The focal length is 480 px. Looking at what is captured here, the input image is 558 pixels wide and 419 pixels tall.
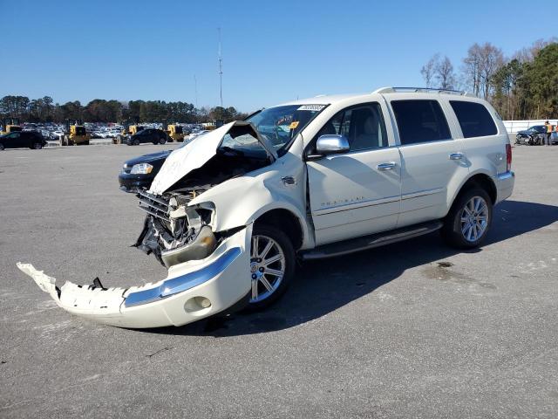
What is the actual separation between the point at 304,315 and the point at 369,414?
146cm

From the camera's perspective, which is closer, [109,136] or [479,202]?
[479,202]

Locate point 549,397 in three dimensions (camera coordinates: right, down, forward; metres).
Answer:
(1.64, 1.14, 2.92)

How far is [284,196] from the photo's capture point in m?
4.40

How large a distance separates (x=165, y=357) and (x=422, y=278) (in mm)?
2870

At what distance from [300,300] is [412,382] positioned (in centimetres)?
160

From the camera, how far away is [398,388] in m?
3.07

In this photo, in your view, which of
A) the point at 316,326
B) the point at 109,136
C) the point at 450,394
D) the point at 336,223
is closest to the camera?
the point at 450,394

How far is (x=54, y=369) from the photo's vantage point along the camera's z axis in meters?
3.37

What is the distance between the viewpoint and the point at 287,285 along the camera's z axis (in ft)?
14.5

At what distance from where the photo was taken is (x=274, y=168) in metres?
4.43

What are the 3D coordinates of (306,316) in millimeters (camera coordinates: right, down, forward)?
(238, 927, 4195)

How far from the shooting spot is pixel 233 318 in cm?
419

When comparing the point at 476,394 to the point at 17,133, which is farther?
the point at 17,133

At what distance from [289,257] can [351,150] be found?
142cm

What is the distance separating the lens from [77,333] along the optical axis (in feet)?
13.0

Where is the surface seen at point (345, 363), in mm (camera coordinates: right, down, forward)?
(467, 1077, 3381)

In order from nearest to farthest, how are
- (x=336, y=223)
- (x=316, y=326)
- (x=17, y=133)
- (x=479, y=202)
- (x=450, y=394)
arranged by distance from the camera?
(x=450, y=394) < (x=316, y=326) < (x=336, y=223) < (x=479, y=202) < (x=17, y=133)

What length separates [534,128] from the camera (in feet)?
112

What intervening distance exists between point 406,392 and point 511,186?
4507 millimetres

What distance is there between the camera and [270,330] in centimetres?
394

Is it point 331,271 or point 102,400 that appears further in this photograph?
point 331,271

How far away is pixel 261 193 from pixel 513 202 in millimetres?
7318
